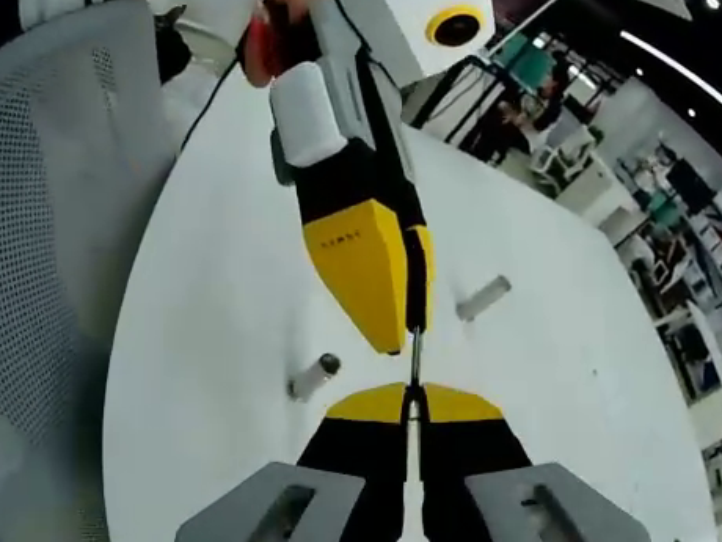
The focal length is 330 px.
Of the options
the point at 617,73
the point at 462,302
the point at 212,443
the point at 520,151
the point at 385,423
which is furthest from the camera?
the point at 617,73

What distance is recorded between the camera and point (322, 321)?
0.886 ft

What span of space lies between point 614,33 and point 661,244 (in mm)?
3441

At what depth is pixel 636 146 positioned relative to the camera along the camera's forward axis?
3.690m

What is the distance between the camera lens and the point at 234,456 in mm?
179

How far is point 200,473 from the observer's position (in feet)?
0.528

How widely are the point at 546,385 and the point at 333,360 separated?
30.6 centimetres

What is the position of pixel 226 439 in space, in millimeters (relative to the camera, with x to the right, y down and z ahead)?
(-88, 109, 183)

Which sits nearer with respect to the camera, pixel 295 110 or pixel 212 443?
pixel 295 110

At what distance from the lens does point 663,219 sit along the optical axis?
259.6 centimetres

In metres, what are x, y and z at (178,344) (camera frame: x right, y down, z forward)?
(-0.127, 0.053, 0.202)

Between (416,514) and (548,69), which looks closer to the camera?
(416,514)

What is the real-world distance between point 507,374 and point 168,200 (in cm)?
38.3

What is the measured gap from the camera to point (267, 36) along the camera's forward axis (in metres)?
0.128

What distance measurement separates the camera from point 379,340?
10.9cm

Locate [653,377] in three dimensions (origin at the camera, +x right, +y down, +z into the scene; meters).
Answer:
(0.667, 0.278, 0.523)

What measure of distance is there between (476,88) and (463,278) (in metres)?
1.940

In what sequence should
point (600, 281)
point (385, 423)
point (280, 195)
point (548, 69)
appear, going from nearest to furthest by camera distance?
point (385, 423) < point (280, 195) < point (600, 281) < point (548, 69)

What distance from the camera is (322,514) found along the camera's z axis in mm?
48

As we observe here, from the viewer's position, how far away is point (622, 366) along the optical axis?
0.470 metres

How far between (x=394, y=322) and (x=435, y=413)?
3.2 centimetres

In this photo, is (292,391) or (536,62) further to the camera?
(536,62)

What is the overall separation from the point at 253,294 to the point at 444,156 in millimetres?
468
